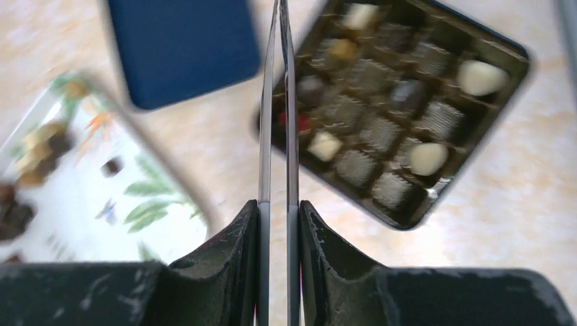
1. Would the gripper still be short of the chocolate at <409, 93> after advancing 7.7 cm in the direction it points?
Yes.
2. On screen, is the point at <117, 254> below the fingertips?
Yes.
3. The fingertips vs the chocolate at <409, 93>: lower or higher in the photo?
Lower.
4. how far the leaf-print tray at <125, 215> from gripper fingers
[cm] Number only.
32
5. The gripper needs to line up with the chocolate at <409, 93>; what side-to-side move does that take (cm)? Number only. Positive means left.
-12
